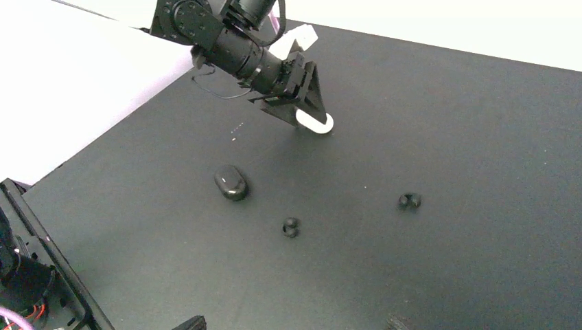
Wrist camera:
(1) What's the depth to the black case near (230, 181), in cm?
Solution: 44.3 centimeters
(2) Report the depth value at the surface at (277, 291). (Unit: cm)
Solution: 35.0 centimeters
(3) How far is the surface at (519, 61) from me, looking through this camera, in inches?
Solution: 20.8 inches
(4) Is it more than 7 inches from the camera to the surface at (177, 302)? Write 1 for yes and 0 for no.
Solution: 1
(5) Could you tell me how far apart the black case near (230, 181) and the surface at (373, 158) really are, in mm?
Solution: 216 millimeters
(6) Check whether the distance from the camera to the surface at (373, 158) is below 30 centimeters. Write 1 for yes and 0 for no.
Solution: 0
